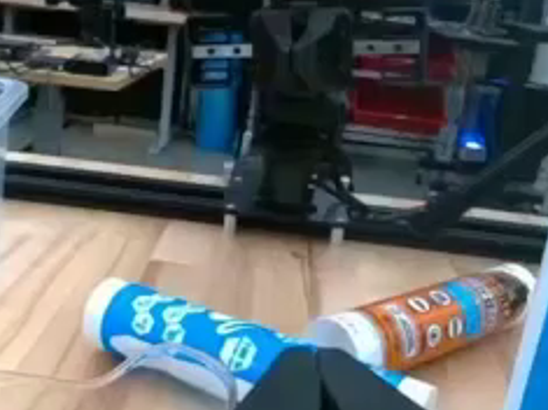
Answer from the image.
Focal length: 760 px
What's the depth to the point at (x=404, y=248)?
77.8 centimeters.
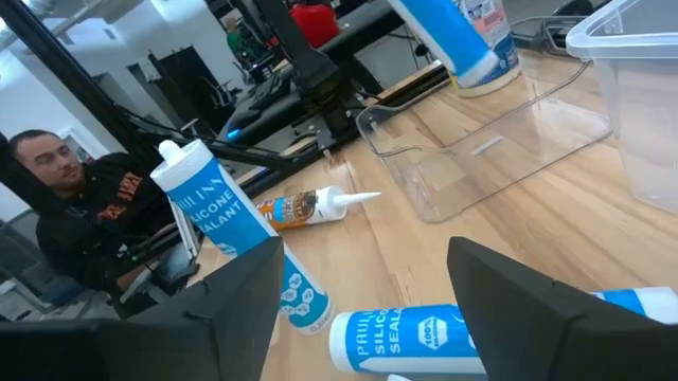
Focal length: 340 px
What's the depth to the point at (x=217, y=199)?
27.3 centimeters.
